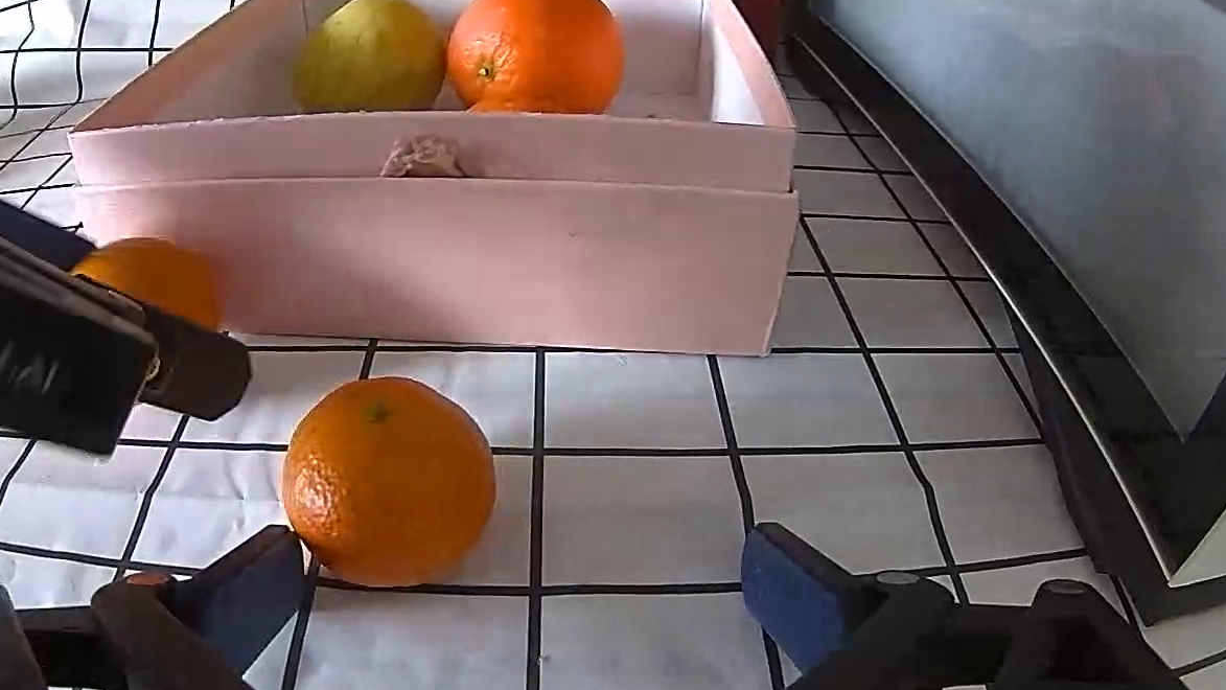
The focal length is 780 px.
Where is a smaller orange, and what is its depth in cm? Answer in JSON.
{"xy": [391, 493], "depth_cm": 13.1}
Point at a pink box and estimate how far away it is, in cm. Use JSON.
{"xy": [641, 224], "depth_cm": 18.6}
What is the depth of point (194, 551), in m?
0.162
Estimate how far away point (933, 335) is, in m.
0.214
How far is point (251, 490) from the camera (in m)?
0.176
